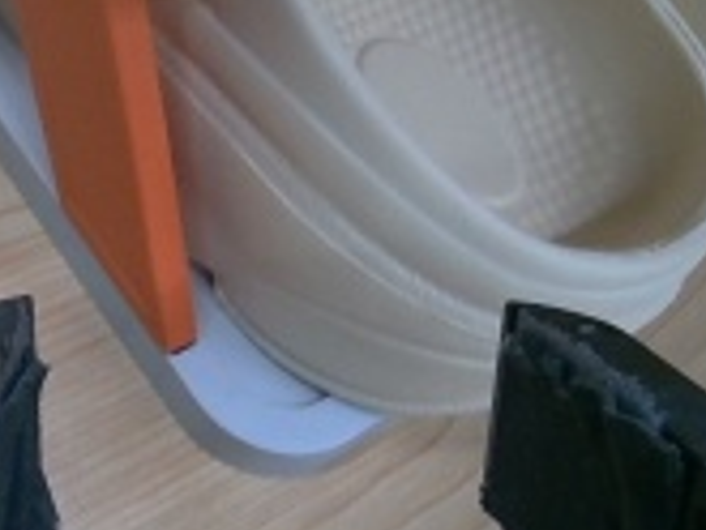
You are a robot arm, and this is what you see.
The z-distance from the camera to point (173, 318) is 16.4 cm.
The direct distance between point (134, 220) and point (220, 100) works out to 2.4 cm.
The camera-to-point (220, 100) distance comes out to 15.6 cm.
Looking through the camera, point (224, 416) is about 16.6 cm away.
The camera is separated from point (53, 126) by 16.3 cm.
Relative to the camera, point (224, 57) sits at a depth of 15.3 cm.
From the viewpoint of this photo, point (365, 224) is 14.7 cm away.
